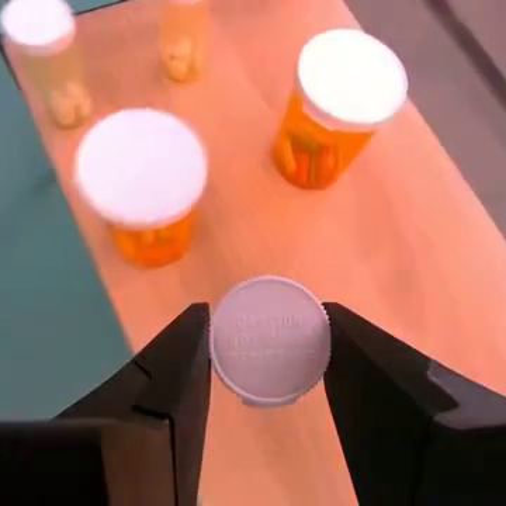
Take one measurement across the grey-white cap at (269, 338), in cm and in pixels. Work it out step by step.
Physical size ≈ 2.7 cm
Edges: (269, 277), (269, 406)
Apparent size = 406 − 277 = 129 px
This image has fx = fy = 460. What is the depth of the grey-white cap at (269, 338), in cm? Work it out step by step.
Depth = focal length × physical size ÷ apparent size = 460 × 2.7 ÷ 129 = 9.6 cm
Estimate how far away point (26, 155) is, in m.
0.382
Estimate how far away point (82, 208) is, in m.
0.220
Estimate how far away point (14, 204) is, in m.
0.368
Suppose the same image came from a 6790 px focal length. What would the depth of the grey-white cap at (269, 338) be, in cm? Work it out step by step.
Depth = focal length × physical size ÷ apparent size = 6790 × 2.7 ÷ 129 = 142.1 cm
